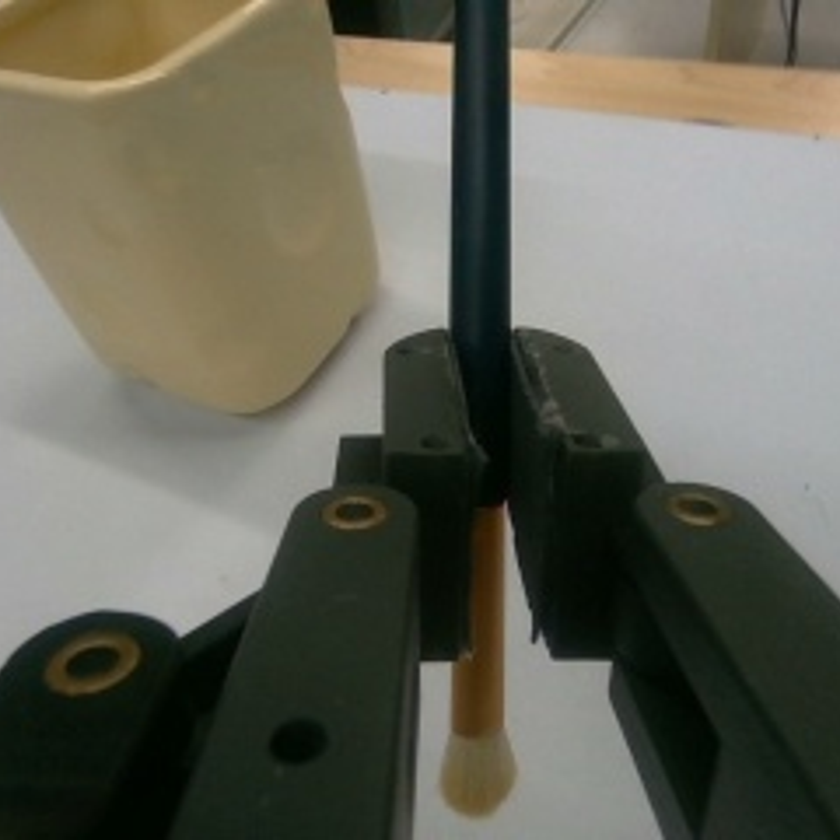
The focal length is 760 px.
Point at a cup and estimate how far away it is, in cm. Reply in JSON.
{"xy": [145, 113], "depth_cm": 16.3}
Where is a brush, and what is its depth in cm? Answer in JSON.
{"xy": [474, 778], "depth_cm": 10.3}
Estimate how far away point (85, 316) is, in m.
0.235
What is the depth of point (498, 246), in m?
0.087
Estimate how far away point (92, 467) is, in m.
0.239
